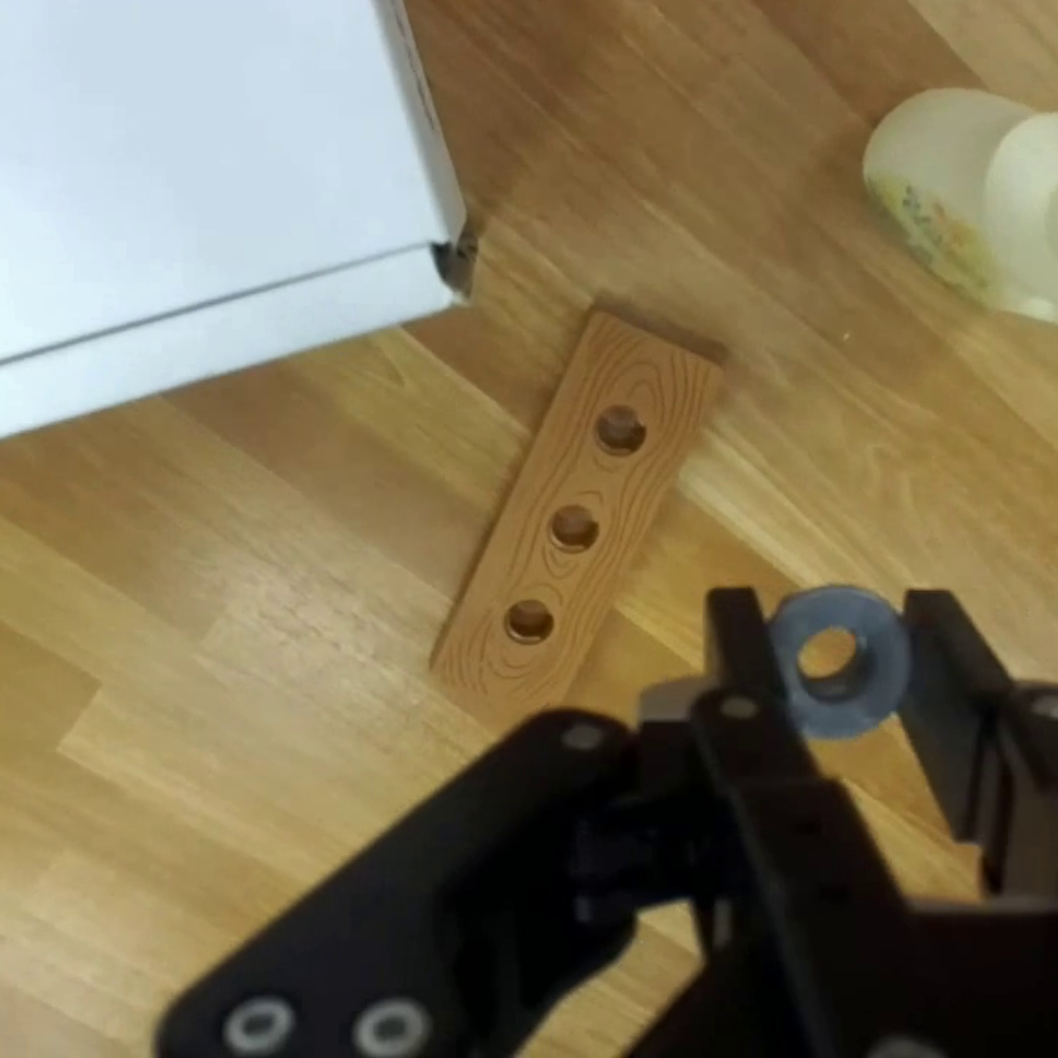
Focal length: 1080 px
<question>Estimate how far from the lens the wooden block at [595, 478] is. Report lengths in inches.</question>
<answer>Roughly 11.6 in</answer>
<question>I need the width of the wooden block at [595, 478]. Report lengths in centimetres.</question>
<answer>Roughly 4.1 cm</answer>
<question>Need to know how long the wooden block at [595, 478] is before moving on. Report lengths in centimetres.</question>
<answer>Roughly 12.4 cm</answer>
